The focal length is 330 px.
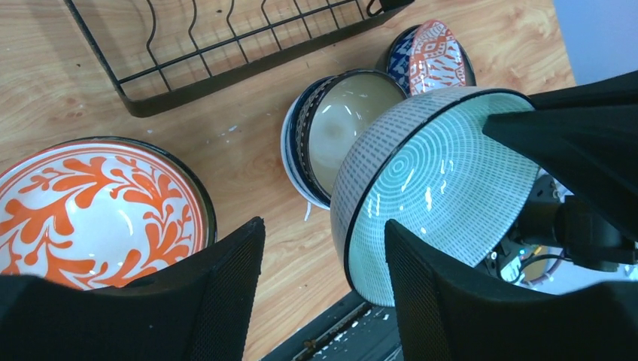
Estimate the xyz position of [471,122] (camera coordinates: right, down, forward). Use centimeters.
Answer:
(6.9, -2.9, 15.3)

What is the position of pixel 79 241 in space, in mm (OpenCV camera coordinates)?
(-166, 39, 217)

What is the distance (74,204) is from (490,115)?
256mm

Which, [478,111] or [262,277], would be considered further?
[262,277]

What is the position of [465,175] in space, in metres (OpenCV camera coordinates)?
(0.076, -0.004, 0.175)

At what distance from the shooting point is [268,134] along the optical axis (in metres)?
0.322

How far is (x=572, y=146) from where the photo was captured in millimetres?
127

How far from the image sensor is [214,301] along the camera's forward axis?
0.274 feet

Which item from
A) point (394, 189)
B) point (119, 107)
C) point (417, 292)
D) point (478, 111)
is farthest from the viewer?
point (119, 107)

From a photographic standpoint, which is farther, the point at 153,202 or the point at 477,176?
the point at 153,202

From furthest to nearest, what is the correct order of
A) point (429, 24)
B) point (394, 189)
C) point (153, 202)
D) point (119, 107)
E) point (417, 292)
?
point (429, 24) > point (119, 107) > point (153, 202) > point (394, 189) > point (417, 292)

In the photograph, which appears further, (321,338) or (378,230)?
(321,338)

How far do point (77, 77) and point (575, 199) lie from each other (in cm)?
53.1

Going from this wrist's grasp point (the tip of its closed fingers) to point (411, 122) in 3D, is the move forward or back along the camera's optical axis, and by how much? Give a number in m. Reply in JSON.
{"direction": "back", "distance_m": 0.036}

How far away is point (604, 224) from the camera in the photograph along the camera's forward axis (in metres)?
0.358

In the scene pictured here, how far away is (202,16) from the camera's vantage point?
0.967 feet

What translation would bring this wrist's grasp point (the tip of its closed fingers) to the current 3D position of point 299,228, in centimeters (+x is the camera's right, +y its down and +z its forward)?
(-2.5, 2.7, 18.6)

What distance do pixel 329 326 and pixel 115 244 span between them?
0.226m

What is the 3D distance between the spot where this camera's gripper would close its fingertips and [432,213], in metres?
0.067

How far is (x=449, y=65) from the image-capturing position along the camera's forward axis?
329 millimetres

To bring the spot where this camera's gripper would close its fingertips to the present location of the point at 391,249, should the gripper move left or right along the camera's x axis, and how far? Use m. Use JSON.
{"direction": "right", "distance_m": 0.028}

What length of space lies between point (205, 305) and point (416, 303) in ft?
0.195

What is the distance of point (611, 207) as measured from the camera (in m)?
0.134

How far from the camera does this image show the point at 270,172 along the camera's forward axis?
0.322 m

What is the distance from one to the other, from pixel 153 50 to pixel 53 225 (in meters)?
0.161

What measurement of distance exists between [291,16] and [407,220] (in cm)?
26.3

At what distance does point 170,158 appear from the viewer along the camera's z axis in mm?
217
